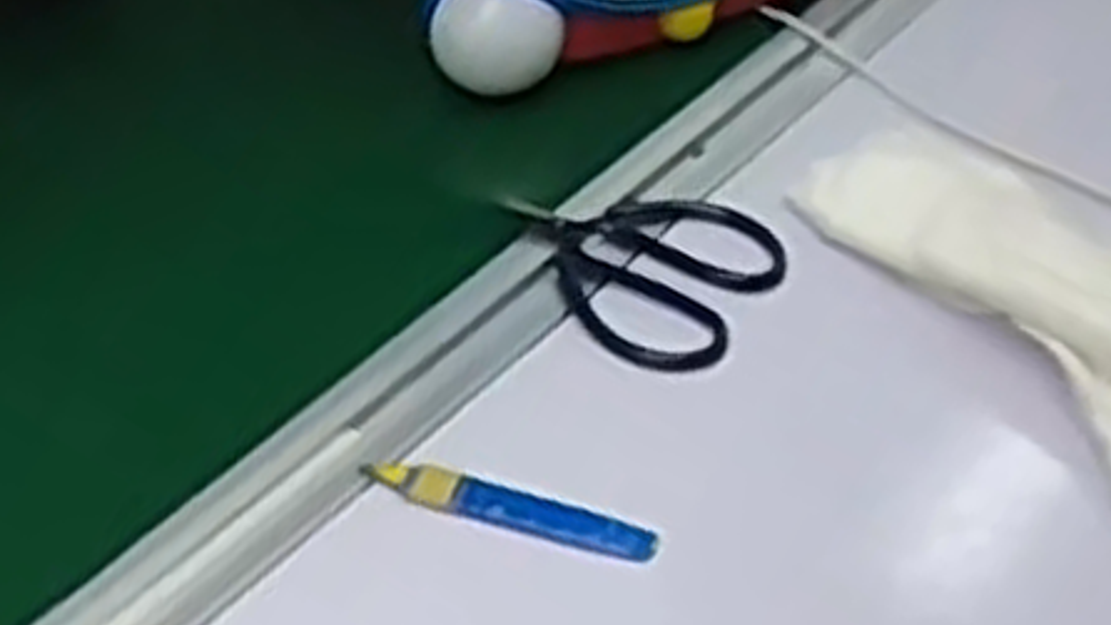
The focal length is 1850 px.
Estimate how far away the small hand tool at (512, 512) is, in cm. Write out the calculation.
Edges: (367, 469), (656, 552)
True span parallel to the image plane ~ 9.9 cm
Span in the image = sqrt((656 - 367)**2 + (552 - 469)**2) = 301 px
Distance from the camera = focal length * true span / span in the image = 1850 * 9.9 / 301 = 60.8 cm
